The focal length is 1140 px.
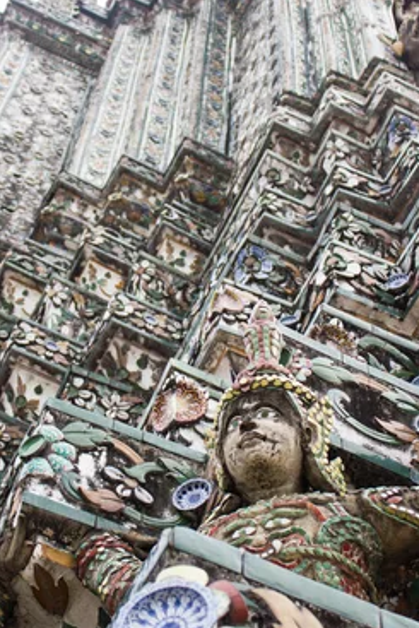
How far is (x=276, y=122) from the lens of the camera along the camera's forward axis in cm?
871

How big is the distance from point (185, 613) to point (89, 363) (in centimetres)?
478

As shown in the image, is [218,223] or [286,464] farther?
[218,223]

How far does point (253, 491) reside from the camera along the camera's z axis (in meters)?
3.49

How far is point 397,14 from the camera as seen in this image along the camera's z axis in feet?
39.1

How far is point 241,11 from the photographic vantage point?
1545 cm

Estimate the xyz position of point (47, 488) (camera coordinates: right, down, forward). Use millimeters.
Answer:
(-519, 557, 3633)

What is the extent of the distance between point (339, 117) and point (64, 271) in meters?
2.78

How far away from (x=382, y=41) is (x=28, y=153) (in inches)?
193

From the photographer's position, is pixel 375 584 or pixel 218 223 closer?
pixel 375 584

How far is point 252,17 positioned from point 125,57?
2.12 metres

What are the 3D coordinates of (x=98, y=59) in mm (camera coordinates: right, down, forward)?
(-1635, -3751, 16626)

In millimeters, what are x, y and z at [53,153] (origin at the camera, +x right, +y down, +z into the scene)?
(-1923, -1986, 13970)

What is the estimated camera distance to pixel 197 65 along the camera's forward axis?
14.2m

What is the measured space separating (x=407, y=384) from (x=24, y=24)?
13.1 metres

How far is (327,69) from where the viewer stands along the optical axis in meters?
9.99

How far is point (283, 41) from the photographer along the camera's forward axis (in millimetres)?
11536

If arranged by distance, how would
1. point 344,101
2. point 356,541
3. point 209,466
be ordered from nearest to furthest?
point 356,541
point 209,466
point 344,101

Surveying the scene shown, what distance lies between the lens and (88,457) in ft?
12.5

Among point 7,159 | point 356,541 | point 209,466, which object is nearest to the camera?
point 356,541

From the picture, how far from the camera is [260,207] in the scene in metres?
7.55

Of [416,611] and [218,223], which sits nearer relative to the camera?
[416,611]

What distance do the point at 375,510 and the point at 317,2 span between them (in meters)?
9.44
